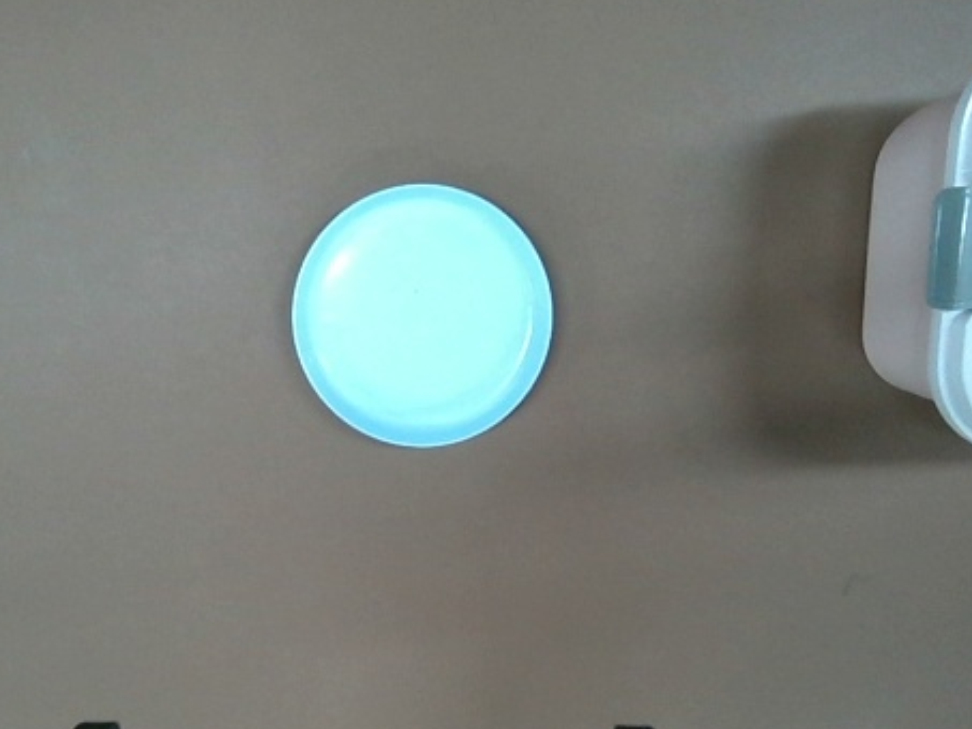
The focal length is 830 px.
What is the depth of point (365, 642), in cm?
66.8
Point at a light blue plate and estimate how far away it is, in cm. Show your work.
Location: (423, 316)
Edge pixels: (406, 187), (438, 445)
Apparent size = √((438 − 406)² + (445 − 187)²) = 260 px
Physical size ≈ 18.4 cm
Depth = focal length × physical size ÷ apparent size = 830 × 18.4 ÷ 260 = 58.7 cm
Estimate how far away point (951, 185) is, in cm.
44.8
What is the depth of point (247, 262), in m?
0.60
